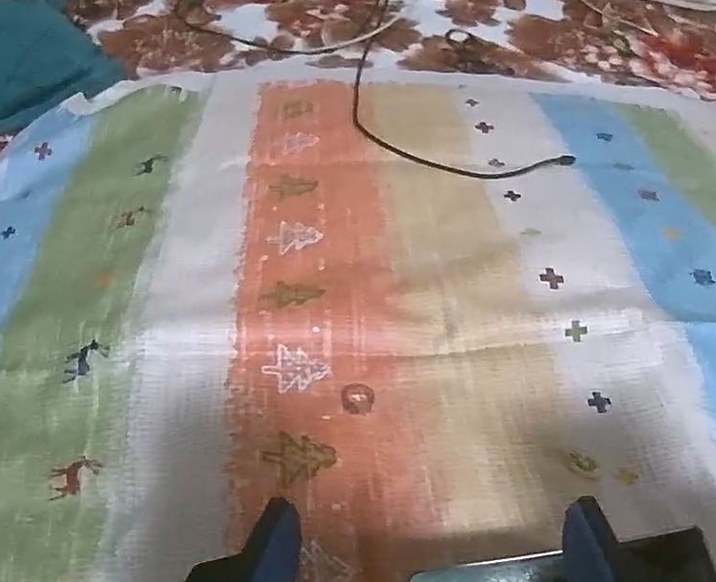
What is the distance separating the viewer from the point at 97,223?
46.8cm

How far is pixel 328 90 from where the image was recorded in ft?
2.059

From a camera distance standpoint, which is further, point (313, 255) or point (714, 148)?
point (714, 148)

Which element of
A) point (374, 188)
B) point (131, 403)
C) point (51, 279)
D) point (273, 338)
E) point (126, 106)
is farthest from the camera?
point (126, 106)

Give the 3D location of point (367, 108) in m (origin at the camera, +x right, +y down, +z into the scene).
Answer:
(0.007, -0.193, 0.599)

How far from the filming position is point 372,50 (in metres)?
0.719

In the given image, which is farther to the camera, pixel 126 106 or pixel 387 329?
pixel 126 106

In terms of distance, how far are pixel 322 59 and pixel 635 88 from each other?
0.421 m

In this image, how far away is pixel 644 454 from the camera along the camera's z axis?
12.45 inches

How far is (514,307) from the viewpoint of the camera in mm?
399

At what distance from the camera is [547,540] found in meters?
0.279

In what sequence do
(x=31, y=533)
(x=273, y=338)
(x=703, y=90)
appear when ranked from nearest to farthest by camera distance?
1. (x=31, y=533)
2. (x=273, y=338)
3. (x=703, y=90)

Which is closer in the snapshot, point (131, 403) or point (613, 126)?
point (131, 403)

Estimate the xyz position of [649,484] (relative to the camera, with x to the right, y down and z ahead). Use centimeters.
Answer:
(17.2, 11.2, 30.1)

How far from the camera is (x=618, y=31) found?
799 mm

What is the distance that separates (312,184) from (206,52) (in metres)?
0.355

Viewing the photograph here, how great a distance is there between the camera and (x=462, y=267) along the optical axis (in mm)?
430

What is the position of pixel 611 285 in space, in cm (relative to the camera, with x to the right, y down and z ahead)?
(19.4, -0.7, 42.1)

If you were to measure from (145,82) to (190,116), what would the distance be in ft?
0.412

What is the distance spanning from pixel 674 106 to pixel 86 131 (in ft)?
2.400

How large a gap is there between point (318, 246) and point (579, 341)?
0.204 m

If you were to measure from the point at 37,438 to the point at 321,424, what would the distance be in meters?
0.181

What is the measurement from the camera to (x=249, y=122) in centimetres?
57.5
